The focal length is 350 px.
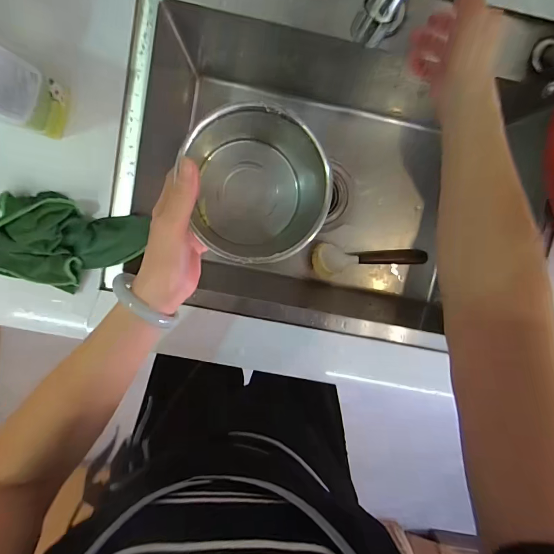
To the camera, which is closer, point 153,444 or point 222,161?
point 222,161

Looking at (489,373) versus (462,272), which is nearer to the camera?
(489,373)

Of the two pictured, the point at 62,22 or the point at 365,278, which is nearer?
the point at 62,22

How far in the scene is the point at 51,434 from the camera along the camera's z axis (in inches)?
11.09

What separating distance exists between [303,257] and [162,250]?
1.467ft

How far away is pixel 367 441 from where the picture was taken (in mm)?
478

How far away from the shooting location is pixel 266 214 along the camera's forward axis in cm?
40.8

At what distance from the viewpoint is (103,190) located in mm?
445

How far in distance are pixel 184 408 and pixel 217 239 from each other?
0.936ft

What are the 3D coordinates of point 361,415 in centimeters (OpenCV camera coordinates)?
(11.8, 19.3, 48.6)

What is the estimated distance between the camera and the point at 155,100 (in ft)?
1.473

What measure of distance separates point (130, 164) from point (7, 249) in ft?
0.603

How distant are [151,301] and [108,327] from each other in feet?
0.166

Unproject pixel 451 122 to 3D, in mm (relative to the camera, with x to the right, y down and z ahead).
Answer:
(165, -147, 329)

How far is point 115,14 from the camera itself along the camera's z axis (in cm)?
41.9

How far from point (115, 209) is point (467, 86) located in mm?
419

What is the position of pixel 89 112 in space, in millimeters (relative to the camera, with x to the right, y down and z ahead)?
(-237, -208, 431)

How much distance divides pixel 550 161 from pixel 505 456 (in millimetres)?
379

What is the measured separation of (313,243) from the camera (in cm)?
70.0

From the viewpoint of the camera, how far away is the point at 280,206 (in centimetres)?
40.8

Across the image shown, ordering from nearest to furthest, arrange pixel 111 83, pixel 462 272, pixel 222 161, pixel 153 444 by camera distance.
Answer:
pixel 462 272 → pixel 222 161 → pixel 111 83 → pixel 153 444

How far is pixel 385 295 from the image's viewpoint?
612mm

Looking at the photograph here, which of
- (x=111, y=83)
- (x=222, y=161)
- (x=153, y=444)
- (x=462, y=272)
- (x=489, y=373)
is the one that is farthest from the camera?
(x=153, y=444)
